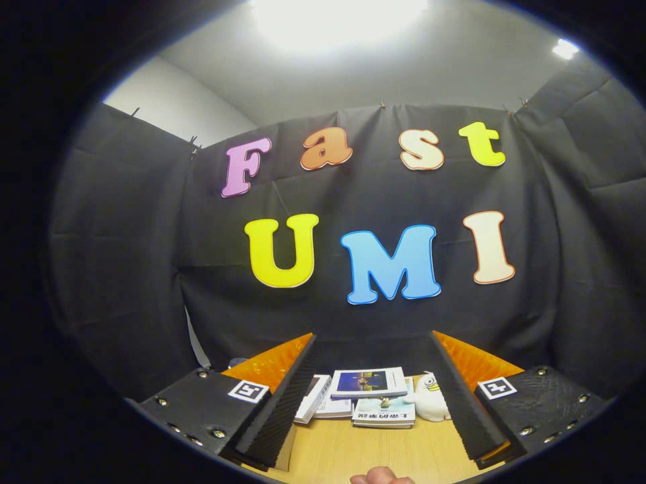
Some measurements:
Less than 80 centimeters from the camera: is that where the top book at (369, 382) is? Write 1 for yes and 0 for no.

1

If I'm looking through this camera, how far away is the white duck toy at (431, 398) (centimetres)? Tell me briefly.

It's about 37.4 centimeters away.

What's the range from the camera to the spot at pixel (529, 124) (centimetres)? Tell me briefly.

Maybe 55.5 centimeters.

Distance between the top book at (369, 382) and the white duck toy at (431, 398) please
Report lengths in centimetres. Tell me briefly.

Roughly 22.6 centimeters in a straight line.

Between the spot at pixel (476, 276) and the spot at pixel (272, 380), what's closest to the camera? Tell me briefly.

The spot at pixel (272, 380), it seems.

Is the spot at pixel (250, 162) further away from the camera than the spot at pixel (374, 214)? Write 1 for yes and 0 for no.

1

